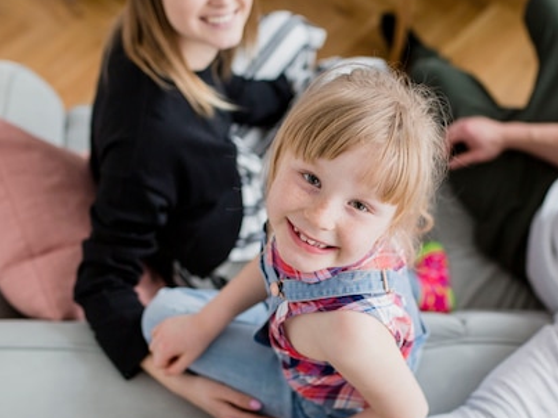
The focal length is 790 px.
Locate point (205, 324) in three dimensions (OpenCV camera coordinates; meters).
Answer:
(-0.10, 0.16, 1.07)

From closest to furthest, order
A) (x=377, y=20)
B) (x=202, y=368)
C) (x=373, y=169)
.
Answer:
(x=373, y=169), (x=202, y=368), (x=377, y=20)

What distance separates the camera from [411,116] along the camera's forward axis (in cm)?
82

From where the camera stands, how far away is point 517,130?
1.45 meters

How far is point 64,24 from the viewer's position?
236 cm

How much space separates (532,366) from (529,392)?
4 centimetres

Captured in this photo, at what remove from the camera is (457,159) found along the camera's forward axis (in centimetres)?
144

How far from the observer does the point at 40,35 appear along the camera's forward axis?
2.34 m

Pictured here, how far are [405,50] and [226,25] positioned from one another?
3.30ft

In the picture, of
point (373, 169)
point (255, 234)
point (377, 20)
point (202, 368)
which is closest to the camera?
point (373, 169)

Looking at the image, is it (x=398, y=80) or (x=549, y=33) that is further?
(x=549, y=33)

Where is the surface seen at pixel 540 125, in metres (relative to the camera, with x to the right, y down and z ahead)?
(0.49, -0.16, 1.45)

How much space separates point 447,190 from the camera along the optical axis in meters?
1.54

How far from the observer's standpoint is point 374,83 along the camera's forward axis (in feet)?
2.77

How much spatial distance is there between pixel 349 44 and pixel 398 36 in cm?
21

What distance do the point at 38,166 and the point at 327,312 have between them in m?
0.61

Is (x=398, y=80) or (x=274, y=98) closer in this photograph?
(x=398, y=80)

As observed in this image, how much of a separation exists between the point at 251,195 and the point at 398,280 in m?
0.47

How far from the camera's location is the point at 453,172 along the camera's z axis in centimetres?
154

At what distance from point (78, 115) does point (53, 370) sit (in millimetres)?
731

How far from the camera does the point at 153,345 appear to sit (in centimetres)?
107

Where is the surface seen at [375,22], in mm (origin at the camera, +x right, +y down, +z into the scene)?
(282, -540, 2310)
